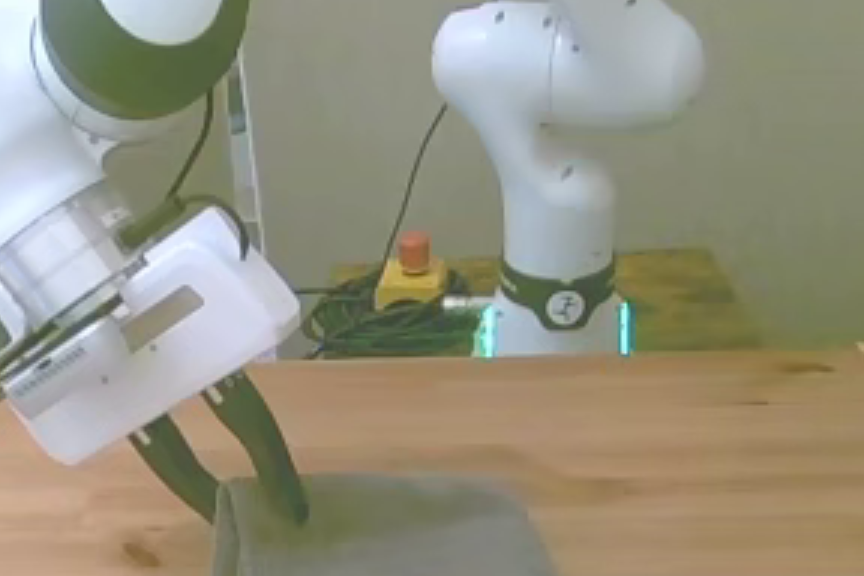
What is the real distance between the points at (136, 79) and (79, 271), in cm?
11.3
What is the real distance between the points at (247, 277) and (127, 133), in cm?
11.2
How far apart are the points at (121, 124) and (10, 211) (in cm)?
7.5
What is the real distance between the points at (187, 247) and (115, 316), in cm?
7.2
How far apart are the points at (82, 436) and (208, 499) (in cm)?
8.5
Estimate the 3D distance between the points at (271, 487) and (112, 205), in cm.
18.3
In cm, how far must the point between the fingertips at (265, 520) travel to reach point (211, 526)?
3.4
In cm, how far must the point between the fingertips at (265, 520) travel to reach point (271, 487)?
3.7
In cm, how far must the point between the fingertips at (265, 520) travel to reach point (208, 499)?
3.8
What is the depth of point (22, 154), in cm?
62.3
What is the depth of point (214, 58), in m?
0.586
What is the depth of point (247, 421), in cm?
67.5
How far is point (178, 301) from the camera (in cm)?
64.3
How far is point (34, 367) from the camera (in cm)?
70.2
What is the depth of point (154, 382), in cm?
67.4
